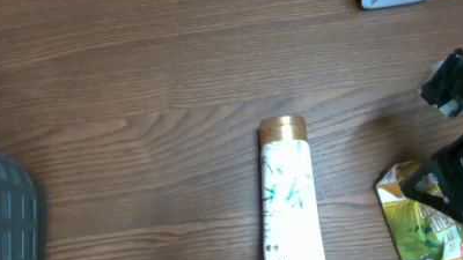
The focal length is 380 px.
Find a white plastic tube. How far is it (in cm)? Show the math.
Position in the image: (292, 235)
Opposite edges: (264, 226), (318, 222)
Apparent size = √((318 − 264)² + (226 − 222)²) = 54 px
Real size ≈ 5.3 cm
Depth = focal length × real size / apparent size = 380 × 5.3 / 54 = 37.3 cm
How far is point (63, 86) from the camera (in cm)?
41.4
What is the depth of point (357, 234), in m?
0.40
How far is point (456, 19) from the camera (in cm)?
43.6
